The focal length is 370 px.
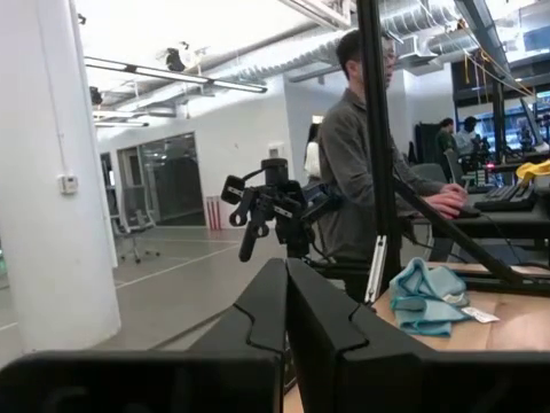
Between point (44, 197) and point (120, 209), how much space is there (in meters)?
3.428

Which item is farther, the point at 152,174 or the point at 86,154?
the point at 152,174

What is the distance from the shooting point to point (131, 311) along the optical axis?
10.425 ft

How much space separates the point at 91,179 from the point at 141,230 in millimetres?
3099

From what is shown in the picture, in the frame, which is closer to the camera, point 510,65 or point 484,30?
point 484,30

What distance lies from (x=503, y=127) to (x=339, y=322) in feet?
18.925

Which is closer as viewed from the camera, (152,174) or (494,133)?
(494,133)

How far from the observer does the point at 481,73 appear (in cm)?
539.7

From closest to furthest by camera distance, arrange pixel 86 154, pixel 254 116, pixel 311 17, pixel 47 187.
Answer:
1. pixel 47 187
2. pixel 86 154
3. pixel 311 17
4. pixel 254 116

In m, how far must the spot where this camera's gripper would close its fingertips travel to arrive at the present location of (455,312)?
0.616

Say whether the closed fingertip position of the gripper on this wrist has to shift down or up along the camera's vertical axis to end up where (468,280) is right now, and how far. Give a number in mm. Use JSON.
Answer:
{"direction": "down", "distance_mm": 126}

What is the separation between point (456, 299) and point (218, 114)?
5593 millimetres

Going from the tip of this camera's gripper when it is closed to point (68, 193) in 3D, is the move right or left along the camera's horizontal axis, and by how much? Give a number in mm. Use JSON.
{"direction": "left", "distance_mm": 1395}

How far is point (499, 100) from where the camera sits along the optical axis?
4981 mm

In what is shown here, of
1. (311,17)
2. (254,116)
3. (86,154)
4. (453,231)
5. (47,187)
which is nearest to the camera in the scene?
(453,231)

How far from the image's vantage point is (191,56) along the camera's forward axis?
5297 mm

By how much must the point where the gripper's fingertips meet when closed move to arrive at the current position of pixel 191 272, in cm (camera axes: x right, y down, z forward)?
(-94.8, 72.6, 406.5)

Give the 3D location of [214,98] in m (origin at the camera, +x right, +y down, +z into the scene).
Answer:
(-0.958, -1.710, 5.874)

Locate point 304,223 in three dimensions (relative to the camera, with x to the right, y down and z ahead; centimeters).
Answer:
(7.3, 4.3, 95.8)

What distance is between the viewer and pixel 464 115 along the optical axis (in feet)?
18.097

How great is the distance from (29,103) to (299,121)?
414.7 cm

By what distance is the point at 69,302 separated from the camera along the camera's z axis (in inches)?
94.60

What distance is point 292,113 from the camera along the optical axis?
5.812m

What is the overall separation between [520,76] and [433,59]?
3.710ft

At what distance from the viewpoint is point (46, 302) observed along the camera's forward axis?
234.0cm

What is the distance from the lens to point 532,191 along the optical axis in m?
1.138

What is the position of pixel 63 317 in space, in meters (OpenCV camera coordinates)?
(-1.406, 0.735, 2.386)
